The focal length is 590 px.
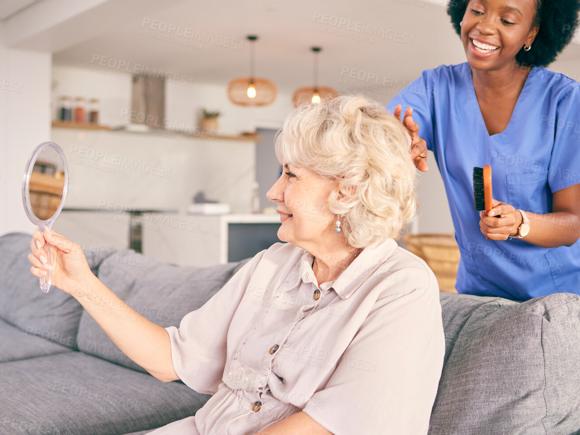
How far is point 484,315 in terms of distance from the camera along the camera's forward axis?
4.16ft

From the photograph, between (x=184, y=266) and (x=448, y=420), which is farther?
(x=184, y=266)

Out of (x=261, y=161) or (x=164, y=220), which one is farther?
(x=261, y=161)

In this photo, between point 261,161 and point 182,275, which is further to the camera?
point 261,161

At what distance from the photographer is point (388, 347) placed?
979 millimetres

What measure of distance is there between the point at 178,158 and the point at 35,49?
2.78 m

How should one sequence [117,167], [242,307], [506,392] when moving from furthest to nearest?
1. [117,167]
2. [242,307]
3. [506,392]

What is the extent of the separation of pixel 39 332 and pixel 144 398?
42.9 inches

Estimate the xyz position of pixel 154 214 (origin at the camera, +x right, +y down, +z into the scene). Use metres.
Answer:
(-1.43, -0.03, 6.32)

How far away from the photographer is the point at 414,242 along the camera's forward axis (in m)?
3.74

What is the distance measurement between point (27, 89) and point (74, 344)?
3.33 m

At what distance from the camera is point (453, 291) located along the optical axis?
3850 millimetres

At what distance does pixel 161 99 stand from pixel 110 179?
118cm

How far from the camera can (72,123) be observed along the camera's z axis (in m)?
6.68

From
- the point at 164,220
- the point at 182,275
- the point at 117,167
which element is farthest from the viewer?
the point at 117,167

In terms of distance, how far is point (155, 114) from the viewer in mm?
7402

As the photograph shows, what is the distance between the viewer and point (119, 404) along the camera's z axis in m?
1.86

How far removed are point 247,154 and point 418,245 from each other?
4963 mm

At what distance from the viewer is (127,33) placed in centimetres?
561

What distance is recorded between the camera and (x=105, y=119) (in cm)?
723

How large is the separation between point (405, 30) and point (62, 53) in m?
3.56

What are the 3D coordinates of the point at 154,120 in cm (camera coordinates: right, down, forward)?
(-167, -120, 740)

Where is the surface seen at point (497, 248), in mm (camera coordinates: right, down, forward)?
(514, 76, 1441)
